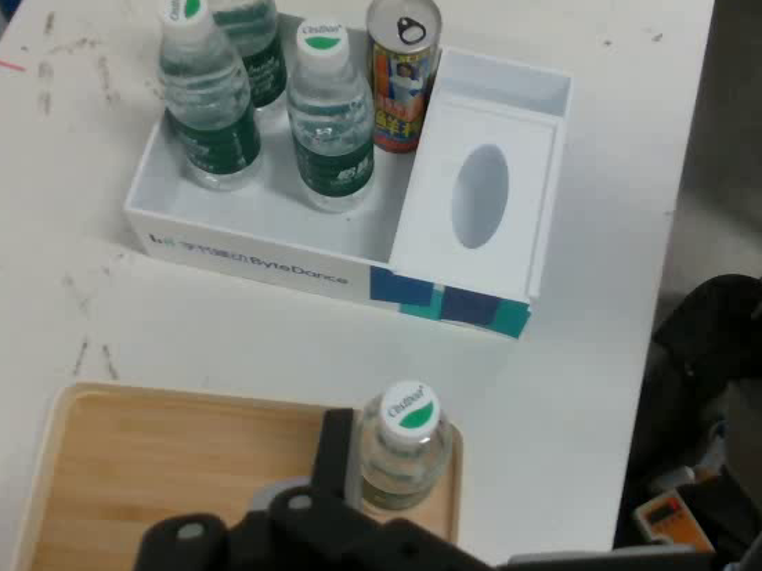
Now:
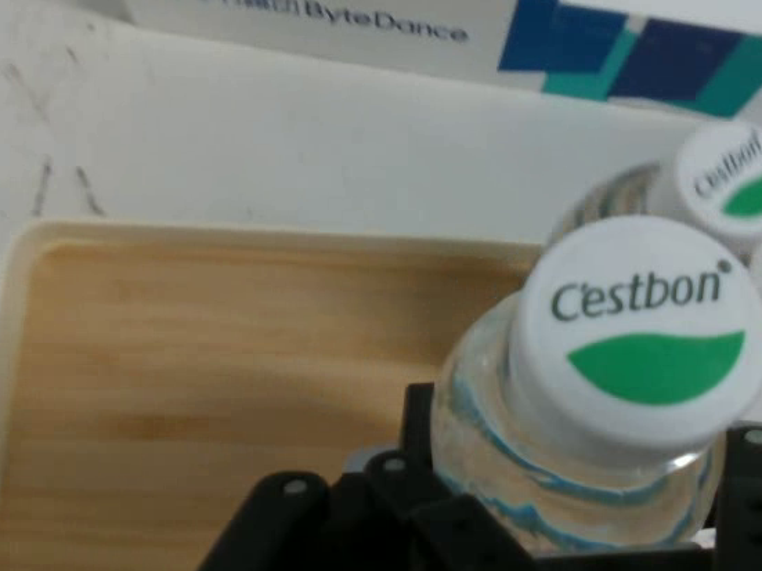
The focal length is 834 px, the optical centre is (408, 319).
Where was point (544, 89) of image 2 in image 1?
[400, 311]
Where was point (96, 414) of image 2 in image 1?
[98, 502]
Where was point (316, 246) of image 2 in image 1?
[245, 403]
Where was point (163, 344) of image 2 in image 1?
[144, 460]
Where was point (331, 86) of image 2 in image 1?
[267, 300]
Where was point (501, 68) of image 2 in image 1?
[371, 298]
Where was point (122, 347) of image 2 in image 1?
[118, 461]
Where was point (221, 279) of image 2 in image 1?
[185, 421]
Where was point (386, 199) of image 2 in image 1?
[294, 374]
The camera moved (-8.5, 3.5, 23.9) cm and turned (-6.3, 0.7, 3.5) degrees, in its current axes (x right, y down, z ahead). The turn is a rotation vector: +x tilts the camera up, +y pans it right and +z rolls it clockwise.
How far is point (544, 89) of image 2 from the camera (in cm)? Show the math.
In image 1: (400, 311)
Lens distortion: small
With the camera's turn undone = (400, 311) rotated by (6.3, -0.7, -3.5) degrees = (386, 220)
Disparity in x = 386 - 544 = -158 px
Pixels from centre = 386 - 408 = -22 px
Depth = (focal length × move right - pixels from centre × move ahead) / disparity = (834 × (-8.5) - (-22) × 23.9) / (-158) = (-7089 - (-525.8)) / (-158) = -6563.2 / (-158) = 41.5 cm
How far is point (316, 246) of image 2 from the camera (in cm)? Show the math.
In image 1: (245, 403)
Lens distortion: small
With the camera's turn undone = (245, 403) rotated by (6.3, -0.7, -3.5) degrees = (238, 321)
Disparity in x = 238 - 316 = -78 px
Pixels from centre = 238 - 408 = -170 px
Depth = (focal length × move right - pixels from centre × move ahead) / disparity = (834 × (-8.5) - (-170) × 23.9) / (-78) = (-7089 - (-4063)) / (-78) = -3026 / (-78) = 38.8 cm
